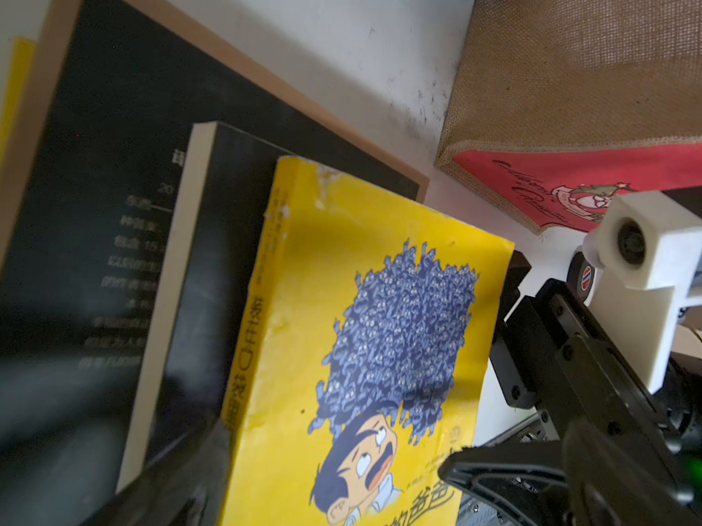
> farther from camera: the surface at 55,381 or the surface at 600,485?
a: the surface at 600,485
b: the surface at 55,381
b
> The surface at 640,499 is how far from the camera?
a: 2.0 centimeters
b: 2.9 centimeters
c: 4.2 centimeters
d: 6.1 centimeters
d
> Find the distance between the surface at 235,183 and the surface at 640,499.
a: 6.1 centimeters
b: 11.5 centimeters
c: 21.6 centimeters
b
